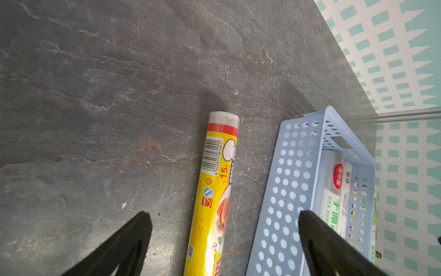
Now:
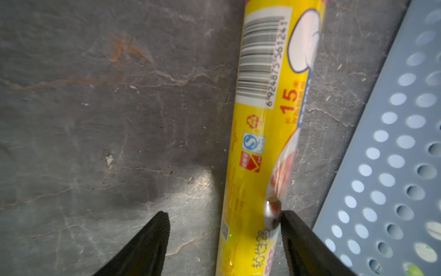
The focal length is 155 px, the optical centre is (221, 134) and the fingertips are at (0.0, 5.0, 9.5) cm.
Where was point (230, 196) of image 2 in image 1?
[195, 225]
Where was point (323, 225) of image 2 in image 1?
[254, 254]
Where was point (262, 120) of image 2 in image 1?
[212, 180]
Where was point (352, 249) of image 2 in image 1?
[269, 264]
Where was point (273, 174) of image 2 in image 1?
[218, 208]
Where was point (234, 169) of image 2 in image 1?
[198, 207]
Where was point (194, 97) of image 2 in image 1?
[179, 168]
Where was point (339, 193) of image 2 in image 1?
[261, 228]
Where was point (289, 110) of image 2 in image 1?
[224, 176]
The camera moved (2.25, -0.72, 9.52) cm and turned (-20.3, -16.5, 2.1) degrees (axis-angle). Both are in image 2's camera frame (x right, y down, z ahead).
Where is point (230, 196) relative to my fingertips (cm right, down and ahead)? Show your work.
In image 1: (195, 225)
Lens distortion: small, but non-square pixels can throw off triangulation
Depth ≈ 9.6 cm
Right of the camera ≈ 0.6 cm
Down from the camera ≈ 3.6 cm
From the fingertips = (right, down, depth) − fingertips = (0.6, 3.6, 9.6) − (0.0, 5.0, 9.5) = (0.6, -1.4, 0.1) cm
Between the fingers? maybe
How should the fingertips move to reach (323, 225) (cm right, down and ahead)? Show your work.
In image 1: (254, 254)
Lens distortion: small, but non-square pixels can throw off triangulation
Depth ≈ 15.5 cm
Right of the camera ≈ 10.3 cm
Down from the camera ≈ 8.5 cm
From the fingertips = (right, down, depth) − fingertips = (10.3, 8.5, 15.5) − (0.0, 5.0, 9.5) = (10.3, 3.5, 6.0) cm
Between the fingers? no
